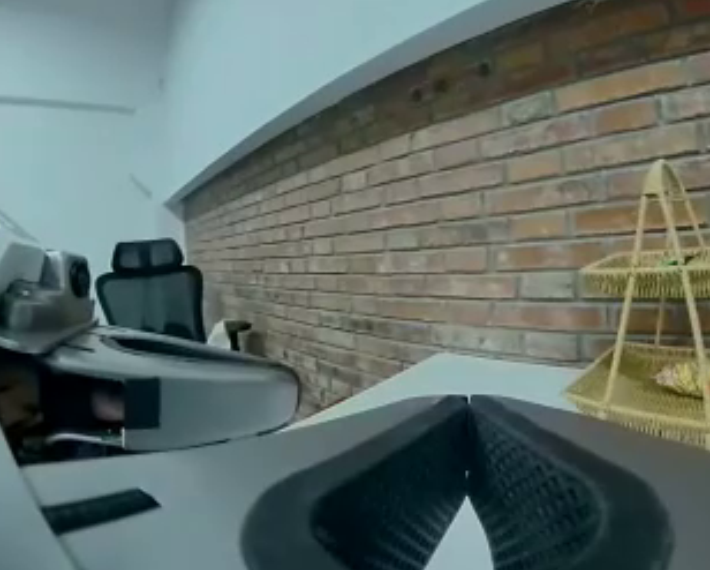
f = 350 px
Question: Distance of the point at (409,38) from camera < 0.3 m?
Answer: No

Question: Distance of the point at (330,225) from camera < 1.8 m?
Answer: Yes

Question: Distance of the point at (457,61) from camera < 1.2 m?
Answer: Yes

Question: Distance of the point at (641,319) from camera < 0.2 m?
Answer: No

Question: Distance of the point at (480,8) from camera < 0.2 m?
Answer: No

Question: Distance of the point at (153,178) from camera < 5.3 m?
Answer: Yes

